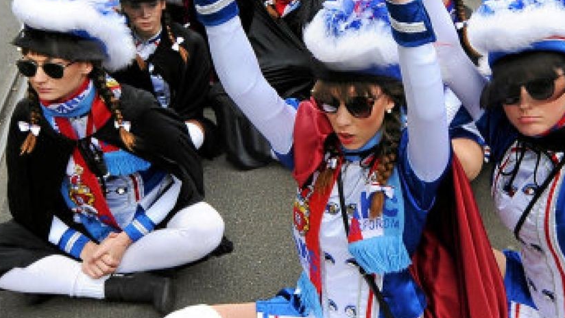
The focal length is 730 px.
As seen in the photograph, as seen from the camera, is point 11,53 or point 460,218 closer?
point 460,218

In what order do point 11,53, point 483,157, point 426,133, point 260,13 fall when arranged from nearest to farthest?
point 426,133 → point 483,157 → point 260,13 → point 11,53

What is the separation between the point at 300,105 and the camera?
2.29 metres

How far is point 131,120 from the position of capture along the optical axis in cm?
311

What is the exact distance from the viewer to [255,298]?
10.8ft

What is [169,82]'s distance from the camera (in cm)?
437

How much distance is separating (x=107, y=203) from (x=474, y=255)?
176 centimetres

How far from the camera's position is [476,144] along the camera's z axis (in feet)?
12.3

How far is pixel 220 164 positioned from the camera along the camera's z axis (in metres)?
4.67

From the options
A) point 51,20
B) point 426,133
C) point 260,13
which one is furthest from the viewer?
point 260,13

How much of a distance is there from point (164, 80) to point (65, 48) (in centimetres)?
145

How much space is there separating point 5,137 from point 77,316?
234 centimetres

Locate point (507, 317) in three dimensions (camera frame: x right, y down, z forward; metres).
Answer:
(0.69, 0.49, 2.22)

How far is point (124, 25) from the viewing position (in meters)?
3.13

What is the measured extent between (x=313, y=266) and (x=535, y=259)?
0.68 metres

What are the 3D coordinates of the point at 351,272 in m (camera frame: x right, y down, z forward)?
(0.21, 0.34, 2.22)

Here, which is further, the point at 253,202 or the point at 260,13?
the point at 260,13

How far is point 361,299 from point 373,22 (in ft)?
2.73

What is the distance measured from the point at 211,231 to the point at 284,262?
0.45 m

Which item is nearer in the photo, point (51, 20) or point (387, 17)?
point (387, 17)

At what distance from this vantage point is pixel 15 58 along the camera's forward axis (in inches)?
264

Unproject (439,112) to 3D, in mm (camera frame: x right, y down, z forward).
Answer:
(400, -120, 1850)

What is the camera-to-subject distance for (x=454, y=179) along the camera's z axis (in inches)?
79.0
